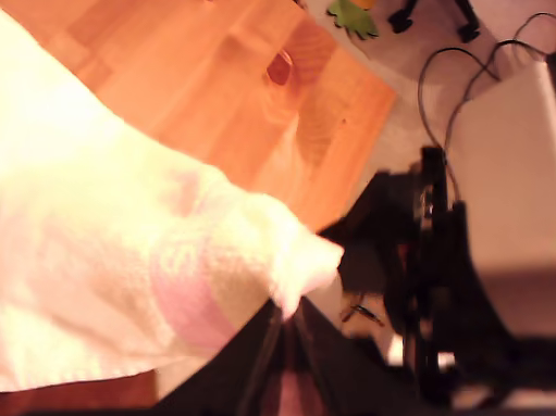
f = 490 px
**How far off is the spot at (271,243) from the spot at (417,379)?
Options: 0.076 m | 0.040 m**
0.076 m

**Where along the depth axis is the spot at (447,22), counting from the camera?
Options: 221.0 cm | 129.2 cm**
221.0 cm

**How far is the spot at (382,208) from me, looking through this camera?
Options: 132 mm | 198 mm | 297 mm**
198 mm

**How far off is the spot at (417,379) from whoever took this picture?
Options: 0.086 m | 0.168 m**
0.168 m

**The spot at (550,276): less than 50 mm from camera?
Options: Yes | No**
No

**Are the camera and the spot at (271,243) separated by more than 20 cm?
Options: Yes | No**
No

